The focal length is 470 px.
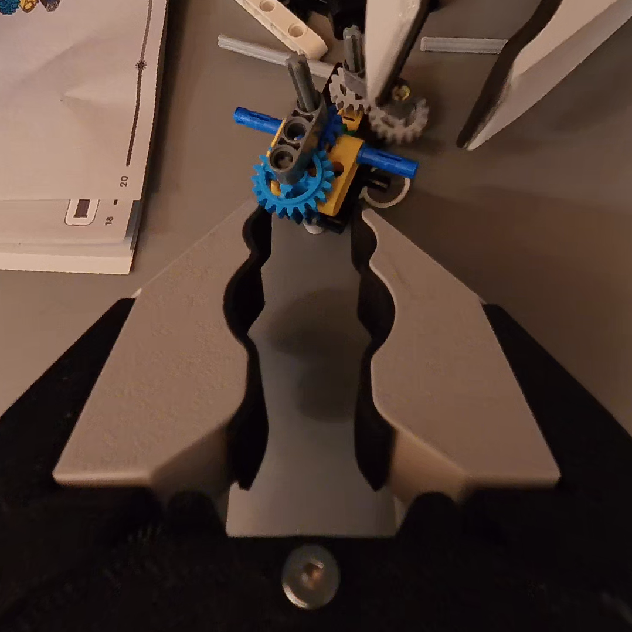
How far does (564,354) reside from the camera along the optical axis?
5.60 inches

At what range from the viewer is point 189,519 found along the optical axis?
0.204 ft

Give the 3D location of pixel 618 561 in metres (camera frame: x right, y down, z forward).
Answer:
(0.035, 0.028, 0.059)

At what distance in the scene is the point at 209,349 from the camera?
0.085 meters

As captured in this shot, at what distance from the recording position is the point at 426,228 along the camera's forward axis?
0.495 ft

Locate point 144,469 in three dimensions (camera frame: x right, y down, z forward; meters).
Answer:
(-0.023, 0.020, 0.068)

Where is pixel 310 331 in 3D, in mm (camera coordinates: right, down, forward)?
(-2, 3, 152)

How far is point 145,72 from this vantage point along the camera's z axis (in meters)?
0.159

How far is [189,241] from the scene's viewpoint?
160 mm

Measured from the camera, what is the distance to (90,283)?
162 millimetres

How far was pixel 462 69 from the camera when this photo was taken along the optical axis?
0.155 metres

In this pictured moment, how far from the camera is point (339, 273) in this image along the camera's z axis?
0.501 feet
